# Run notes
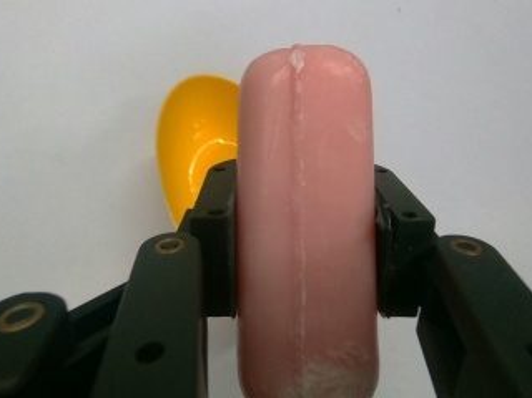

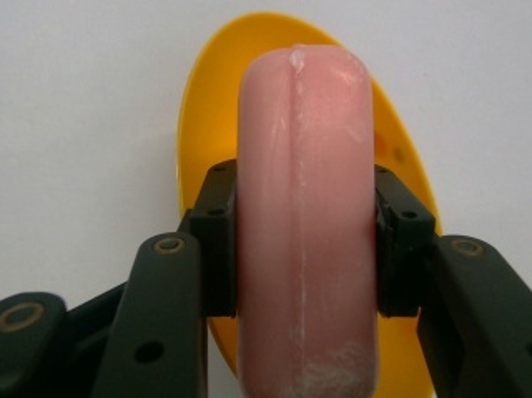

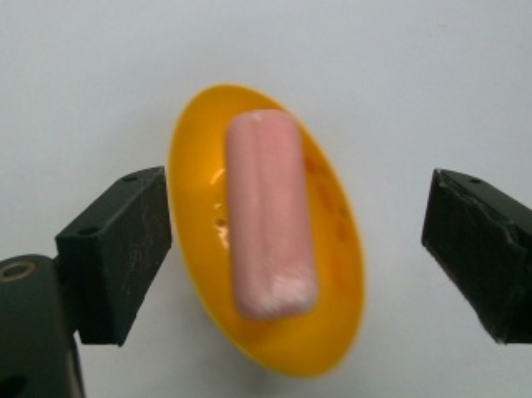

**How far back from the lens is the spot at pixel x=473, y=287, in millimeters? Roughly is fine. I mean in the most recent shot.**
84mm

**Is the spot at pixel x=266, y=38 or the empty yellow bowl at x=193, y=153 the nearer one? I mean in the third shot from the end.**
The empty yellow bowl at x=193, y=153

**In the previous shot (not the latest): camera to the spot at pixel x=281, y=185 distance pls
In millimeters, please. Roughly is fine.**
71mm

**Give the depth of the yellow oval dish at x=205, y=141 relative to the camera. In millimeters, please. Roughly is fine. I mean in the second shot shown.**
110mm

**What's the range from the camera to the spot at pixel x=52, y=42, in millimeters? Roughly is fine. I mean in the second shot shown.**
155mm

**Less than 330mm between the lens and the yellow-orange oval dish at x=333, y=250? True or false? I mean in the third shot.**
True

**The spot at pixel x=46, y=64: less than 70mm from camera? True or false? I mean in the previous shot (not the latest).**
False

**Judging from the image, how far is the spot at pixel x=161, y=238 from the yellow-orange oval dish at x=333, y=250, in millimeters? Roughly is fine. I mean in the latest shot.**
81mm

